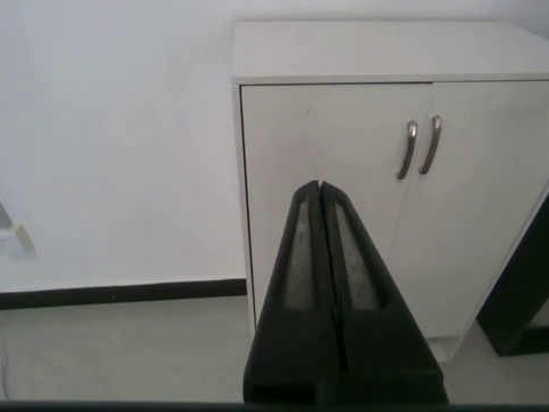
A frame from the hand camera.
Checking: how far is the spot at <58, 65> from my camera right now, in inches?
27.0 inches
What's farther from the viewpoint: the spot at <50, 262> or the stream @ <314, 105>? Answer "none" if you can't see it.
none
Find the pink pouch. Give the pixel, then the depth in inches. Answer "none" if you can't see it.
none
